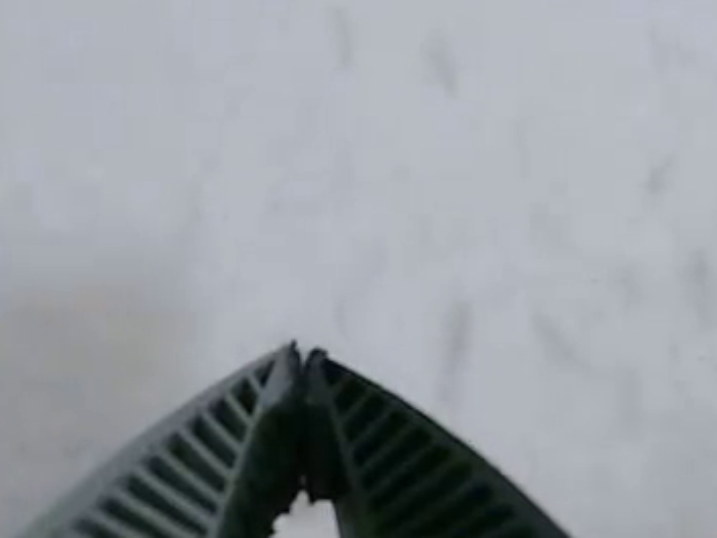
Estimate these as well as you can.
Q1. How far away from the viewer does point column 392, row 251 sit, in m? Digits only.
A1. 0.158

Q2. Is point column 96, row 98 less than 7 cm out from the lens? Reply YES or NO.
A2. NO

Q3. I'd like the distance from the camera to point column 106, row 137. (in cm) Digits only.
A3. 15.5

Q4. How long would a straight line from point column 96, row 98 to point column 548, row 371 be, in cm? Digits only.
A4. 9.0

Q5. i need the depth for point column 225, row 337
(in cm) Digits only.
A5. 15.3

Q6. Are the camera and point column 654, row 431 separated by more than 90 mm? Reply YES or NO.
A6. YES

